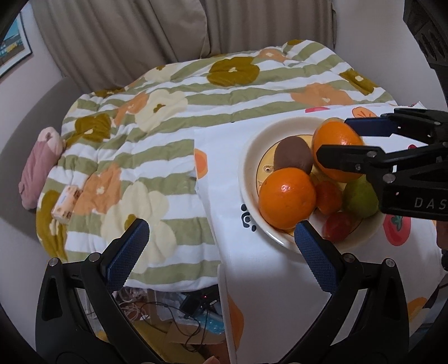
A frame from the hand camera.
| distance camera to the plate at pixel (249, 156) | 8.2 in. |
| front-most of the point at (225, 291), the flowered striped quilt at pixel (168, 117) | The point at (225, 291). |
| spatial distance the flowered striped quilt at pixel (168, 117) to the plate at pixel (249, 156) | 21.4 in. |
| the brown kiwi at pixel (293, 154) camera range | 7.3 in. |
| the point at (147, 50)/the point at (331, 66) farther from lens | The point at (147, 50). |
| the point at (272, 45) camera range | 39.4 in. |
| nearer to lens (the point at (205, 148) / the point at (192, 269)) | The point at (205, 148). |
